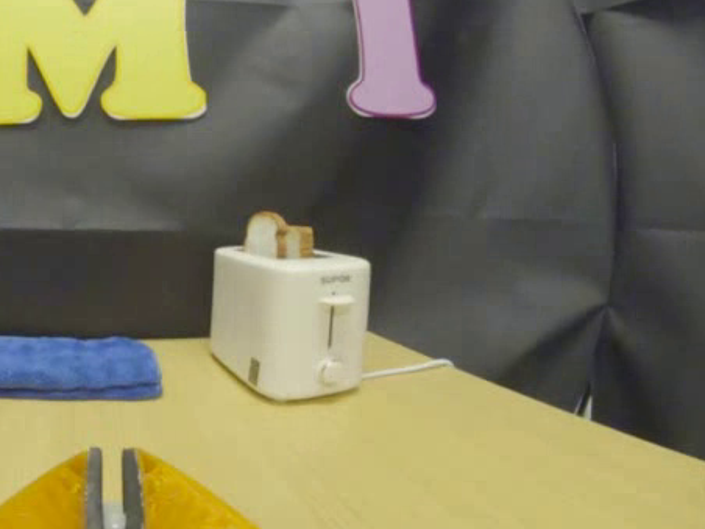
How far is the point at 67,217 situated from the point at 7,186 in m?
0.115

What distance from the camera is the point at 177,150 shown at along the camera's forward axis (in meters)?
0.717

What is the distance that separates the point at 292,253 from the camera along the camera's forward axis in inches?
23.64

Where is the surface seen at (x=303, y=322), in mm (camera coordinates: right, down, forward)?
(-50, 67, 537)

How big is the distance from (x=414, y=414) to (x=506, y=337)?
447 millimetres

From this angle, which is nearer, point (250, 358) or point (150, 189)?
point (250, 358)

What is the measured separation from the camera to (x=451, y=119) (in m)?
0.862

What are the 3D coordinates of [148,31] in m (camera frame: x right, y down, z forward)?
(-0.283, -0.424, 0.696)

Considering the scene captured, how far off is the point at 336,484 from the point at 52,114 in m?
0.697

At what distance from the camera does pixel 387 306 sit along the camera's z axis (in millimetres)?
859

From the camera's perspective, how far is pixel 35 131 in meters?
0.647

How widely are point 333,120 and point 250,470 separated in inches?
23.81

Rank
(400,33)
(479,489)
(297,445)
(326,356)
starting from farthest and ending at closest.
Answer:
1. (400,33)
2. (326,356)
3. (297,445)
4. (479,489)

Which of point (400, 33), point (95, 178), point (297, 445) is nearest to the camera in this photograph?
point (297, 445)

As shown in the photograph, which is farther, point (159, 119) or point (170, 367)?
point (159, 119)

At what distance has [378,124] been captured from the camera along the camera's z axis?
32.43 inches

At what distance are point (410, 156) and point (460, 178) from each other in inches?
3.96

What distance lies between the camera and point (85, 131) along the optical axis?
0.675 meters

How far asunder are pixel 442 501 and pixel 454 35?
32.59 inches

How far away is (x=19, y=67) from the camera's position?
2.071ft

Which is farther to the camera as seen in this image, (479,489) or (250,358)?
(250,358)

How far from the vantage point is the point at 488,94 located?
0.879 m

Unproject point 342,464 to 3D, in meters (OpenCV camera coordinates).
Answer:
(0.005, 0.184, 0.407)
